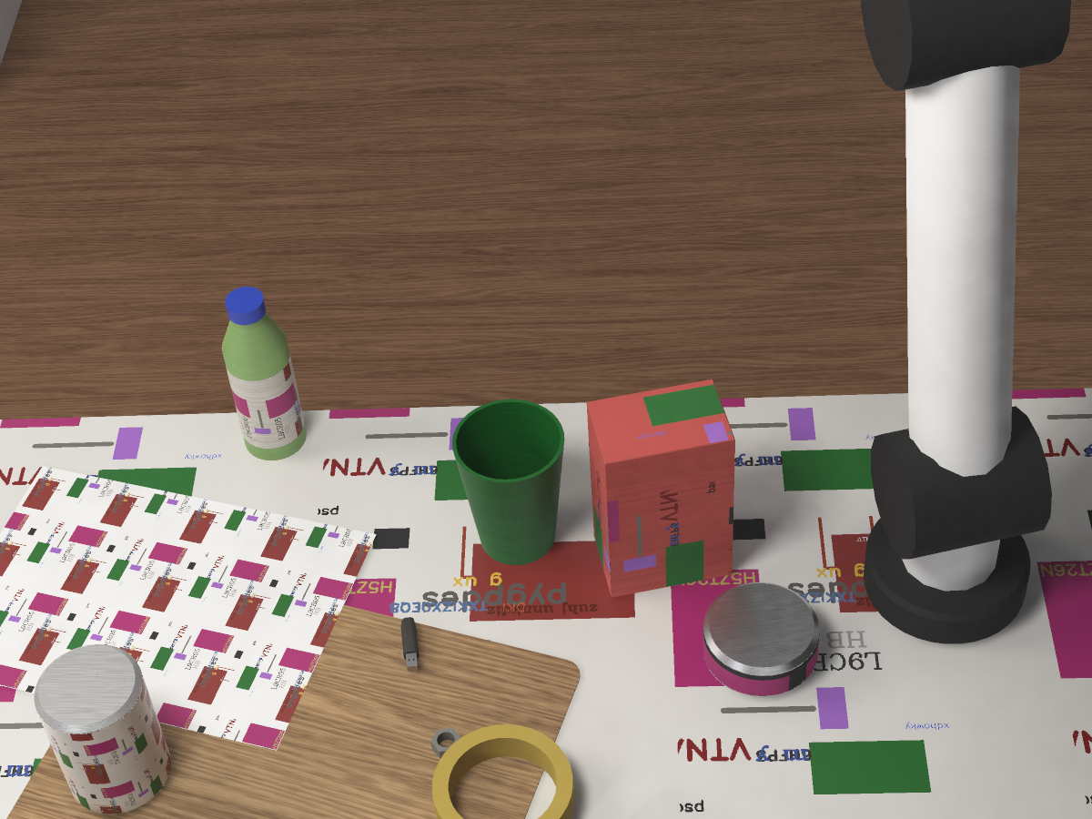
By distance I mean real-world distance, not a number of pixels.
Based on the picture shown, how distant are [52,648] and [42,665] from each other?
1.7cm

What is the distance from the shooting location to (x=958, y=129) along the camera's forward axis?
1.22 metres

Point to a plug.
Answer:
[409,643]

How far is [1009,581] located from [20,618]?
0.76 metres

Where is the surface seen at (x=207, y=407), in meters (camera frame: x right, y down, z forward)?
(-0.441, -0.003, 2.540)

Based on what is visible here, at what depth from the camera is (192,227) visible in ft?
9.14

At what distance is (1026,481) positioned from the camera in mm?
1369

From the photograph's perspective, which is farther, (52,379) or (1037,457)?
(52,379)

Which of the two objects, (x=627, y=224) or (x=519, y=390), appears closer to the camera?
(x=519, y=390)

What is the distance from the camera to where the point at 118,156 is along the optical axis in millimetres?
2906

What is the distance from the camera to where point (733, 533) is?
4.836ft

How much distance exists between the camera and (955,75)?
1.20 m

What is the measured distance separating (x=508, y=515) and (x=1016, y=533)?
0.37 meters

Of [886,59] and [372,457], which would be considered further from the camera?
[372,457]

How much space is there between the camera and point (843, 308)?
8.541 feet

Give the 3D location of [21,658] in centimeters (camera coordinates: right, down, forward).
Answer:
(-40.0, 19.0, 149.0)

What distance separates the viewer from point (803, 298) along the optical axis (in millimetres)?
2619

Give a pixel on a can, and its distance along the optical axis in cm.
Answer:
(103,728), 131.3 cm

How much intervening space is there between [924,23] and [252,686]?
0.69m
